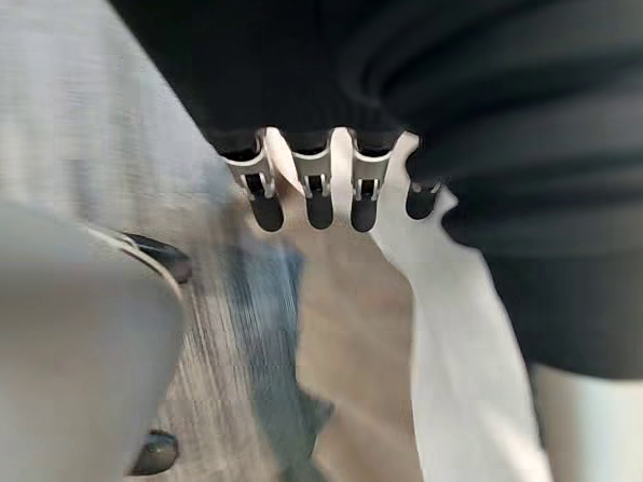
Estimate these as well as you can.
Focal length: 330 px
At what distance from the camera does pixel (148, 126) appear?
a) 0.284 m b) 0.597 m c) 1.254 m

b

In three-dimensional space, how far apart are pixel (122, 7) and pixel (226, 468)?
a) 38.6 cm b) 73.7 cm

b

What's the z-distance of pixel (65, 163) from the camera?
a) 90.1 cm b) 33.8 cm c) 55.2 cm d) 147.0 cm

c

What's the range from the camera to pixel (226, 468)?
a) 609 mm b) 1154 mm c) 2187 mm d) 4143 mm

a

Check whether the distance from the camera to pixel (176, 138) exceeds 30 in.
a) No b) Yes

a

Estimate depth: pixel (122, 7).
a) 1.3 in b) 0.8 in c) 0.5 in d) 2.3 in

d

